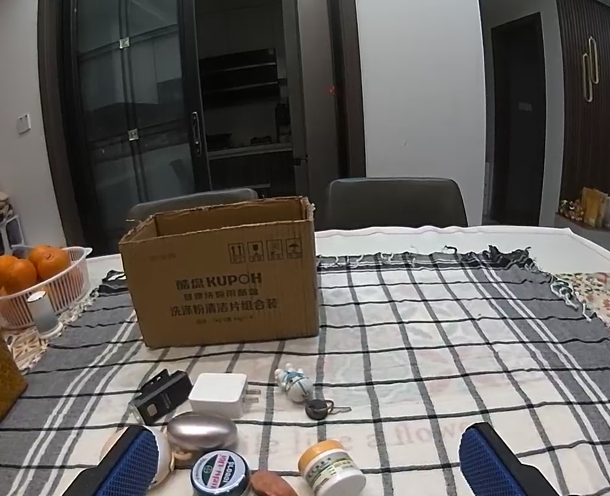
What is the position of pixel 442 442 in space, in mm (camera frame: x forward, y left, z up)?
(277, -122, -165)

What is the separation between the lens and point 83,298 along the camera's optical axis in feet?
2.113

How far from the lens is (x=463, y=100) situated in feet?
5.013

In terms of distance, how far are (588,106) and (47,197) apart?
3.637 metres

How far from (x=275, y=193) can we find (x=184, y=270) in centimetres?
324.4

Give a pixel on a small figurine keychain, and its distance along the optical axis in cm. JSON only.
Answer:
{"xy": [295, 382], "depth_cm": 34.1}

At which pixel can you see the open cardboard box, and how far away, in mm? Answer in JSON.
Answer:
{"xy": [229, 291], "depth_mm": 428}

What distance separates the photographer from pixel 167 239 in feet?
1.324

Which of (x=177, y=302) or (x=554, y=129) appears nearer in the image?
(x=177, y=302)

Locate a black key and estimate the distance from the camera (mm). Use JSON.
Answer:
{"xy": [317, 407], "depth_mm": 329}

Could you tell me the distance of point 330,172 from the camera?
73.97 inches

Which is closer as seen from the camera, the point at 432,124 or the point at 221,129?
the point at 432,124

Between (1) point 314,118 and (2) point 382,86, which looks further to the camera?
(1) point 314,118

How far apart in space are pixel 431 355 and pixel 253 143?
360.9 cm

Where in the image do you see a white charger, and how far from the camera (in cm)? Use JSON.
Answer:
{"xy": [218, 394], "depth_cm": 33.3}

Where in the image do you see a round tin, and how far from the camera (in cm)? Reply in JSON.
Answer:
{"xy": [219, 477], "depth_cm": 24.1}

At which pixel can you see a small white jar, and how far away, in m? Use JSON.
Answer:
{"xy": [333, 476], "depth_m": 0.218}

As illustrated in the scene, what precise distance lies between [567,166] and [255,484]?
3.029 metres

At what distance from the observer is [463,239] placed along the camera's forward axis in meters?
0.787

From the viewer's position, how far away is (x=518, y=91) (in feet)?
9.294

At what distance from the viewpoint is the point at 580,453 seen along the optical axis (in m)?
0.231

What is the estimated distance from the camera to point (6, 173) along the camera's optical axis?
156.8 centimetres

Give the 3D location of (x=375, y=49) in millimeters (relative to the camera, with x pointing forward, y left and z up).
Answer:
(1466, -298, 890)
